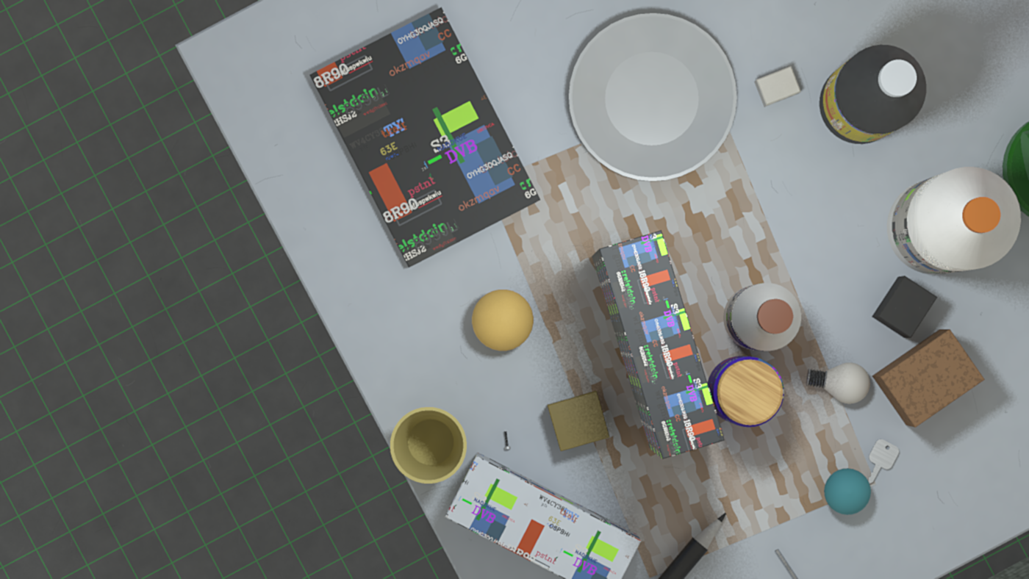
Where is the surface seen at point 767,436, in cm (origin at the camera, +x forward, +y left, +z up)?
(301.1, -23.4, -13.6)

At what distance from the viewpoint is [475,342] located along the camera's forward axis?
118.62 inches

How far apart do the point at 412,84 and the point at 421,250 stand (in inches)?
6.04

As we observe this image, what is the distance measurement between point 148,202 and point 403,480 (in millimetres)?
454

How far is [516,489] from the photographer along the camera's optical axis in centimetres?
291.7

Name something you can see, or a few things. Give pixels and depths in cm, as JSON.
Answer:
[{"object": "key", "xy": [882, 457], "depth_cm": 300.7}, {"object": "plate", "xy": [653, 97], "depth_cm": 301.1}]

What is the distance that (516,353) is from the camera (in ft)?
9.885

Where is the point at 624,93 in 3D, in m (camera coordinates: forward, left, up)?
(3.012, -0.102, 0.181)

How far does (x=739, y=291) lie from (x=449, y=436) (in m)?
0.301

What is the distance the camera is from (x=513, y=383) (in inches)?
118.60

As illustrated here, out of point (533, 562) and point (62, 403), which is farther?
point (62, 403)

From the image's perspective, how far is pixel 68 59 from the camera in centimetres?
392.0

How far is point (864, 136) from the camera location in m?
2.907

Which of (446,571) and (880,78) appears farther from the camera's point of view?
(446,571)

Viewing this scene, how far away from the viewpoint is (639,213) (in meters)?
3.014

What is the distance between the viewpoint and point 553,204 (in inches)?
118.67

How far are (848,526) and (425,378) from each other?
414 mm

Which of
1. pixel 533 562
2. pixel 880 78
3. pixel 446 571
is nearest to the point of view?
pixel 880 78
